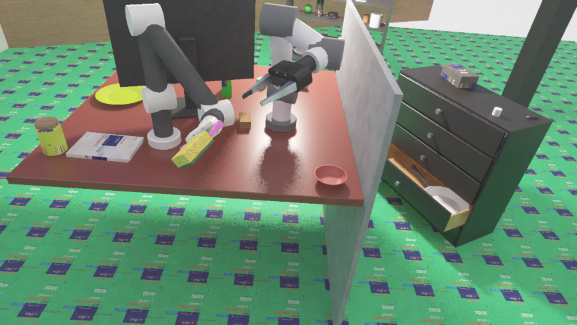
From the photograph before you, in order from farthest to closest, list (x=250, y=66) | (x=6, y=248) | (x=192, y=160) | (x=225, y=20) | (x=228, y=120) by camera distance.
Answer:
(x=6, y=248)
(x=250, y=66)
(x=225, y=20)
(x=228, y=120)
(x=192, y=160)

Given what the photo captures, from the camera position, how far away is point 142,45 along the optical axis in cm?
109.1

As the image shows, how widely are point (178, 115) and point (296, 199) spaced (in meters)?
0.61

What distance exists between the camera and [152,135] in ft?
4.10

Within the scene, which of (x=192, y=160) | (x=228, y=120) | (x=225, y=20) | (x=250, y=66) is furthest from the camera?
(x=250, y=66)

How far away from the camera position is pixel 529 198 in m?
2.32

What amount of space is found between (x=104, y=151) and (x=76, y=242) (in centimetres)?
83.8

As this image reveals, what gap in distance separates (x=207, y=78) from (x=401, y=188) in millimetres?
1171

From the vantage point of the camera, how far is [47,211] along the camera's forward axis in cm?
193.5

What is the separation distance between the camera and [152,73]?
3.698ft

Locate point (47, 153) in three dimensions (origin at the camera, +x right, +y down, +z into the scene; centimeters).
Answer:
(-74.9, -2.7, 116.2)

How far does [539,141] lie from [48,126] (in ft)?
6.38

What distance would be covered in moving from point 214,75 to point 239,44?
154 mm

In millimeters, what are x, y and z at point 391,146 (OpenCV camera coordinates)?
(643, -98, 2327)

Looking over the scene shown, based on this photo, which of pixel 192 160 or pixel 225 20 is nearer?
pixel 192 160

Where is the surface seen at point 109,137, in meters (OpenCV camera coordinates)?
(-0.605, -0.084, 1.262)

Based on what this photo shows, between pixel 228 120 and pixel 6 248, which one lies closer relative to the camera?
pixel 228 120

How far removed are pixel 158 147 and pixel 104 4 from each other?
1.591 feet

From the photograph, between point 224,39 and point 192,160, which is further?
point 224,39

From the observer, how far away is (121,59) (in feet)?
4.30

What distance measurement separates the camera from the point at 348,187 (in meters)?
1.16

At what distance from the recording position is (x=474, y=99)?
178.2 cm

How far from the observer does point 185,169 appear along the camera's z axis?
1.17m
